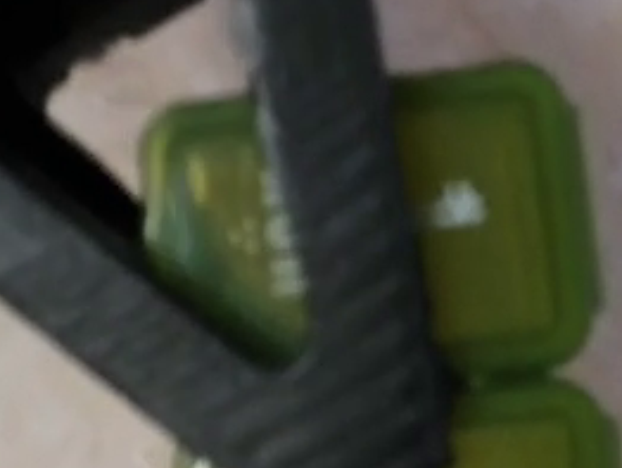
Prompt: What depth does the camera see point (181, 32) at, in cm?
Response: 32.6 centimeters

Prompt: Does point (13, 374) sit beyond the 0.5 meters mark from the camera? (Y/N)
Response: N

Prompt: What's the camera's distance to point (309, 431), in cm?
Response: 10.3 centimeters

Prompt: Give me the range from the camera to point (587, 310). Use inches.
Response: 4.3 inches

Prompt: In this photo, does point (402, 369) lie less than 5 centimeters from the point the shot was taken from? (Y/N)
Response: N

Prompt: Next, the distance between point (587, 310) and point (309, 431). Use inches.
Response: 1.1 inches

